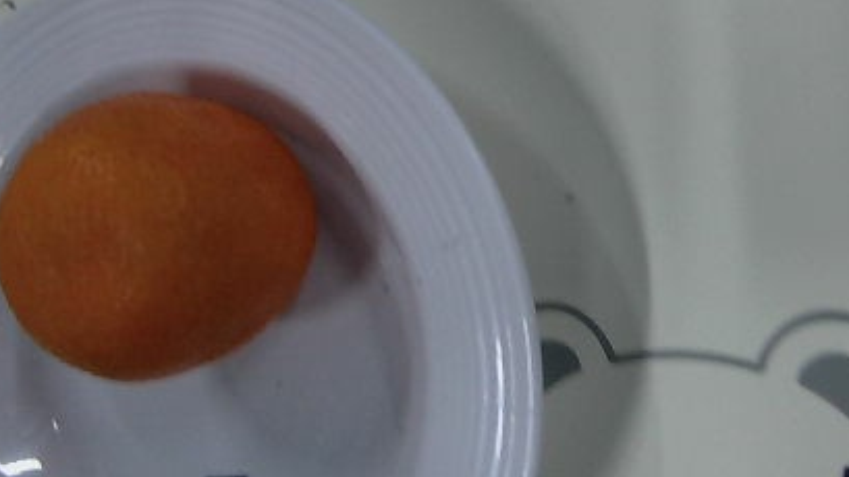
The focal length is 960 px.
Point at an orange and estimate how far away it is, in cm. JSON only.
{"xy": [158, 218], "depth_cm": 21.8}
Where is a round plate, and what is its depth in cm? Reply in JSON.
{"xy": [374, 417], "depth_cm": 26.1}
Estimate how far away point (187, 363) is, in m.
0.234
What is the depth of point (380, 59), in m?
0.234
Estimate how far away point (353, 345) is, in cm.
26.4
